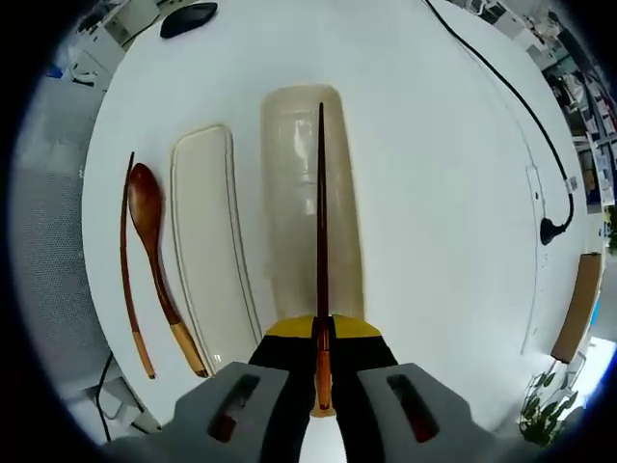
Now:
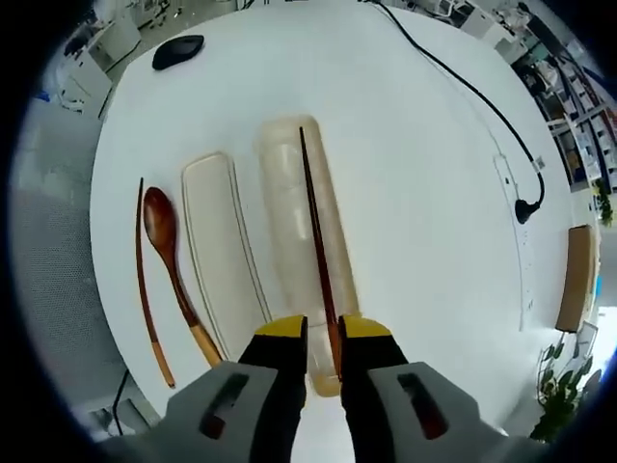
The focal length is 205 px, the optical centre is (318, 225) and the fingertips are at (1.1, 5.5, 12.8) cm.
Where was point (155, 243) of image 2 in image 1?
[138, 226]
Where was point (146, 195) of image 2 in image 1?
[132, 172]
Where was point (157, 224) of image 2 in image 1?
[141, 204]
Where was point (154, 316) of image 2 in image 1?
[135, 304]
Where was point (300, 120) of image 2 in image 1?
[317, 89]
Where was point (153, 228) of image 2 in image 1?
[137, 209]
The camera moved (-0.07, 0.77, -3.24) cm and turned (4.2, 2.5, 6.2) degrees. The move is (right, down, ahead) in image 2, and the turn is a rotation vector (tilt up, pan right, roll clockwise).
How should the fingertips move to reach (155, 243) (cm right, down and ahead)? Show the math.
Same point in image 1: (138, 226)
Lens distortion: too large to triangulate
Depth ~ 14.1 cm
Right of the camera ~ -14.8 cm
Down from the camera ~ 1.6 cm
From the fingertips = (right, down, depth) - fingertips = (-14.8, 1.6, 14.1) - (1.1, 5.5, 12.8) = (-15.9, -3.9, 1.3) cm
Would closing now pinch that exact spot? no
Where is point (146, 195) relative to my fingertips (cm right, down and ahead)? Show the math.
Same point in image 1: (132, 172)
Lens distortion: too large to triangulate
Depth ~ 14.1 cm
Right of the camera ~ -16.4 cm
Down from the camera ~ -2.9 cm
From the fingertips = (right, down, depth) - fingertips = (-16.4, -2.9, 14.1) - (1.1, 5.5, 12.8) = (-17.5, -8.4, 1.3) cm
Would closing now pinch that exact spot? no
